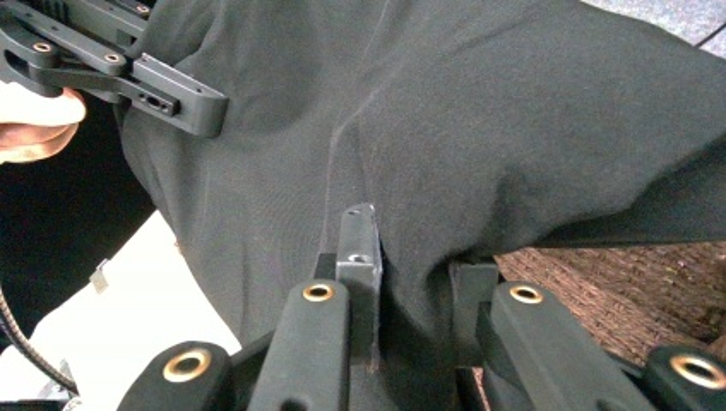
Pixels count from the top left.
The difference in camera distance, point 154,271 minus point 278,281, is 36 centimeters.
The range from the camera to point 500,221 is 8 centimeters.
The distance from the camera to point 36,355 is 47 centimeters.
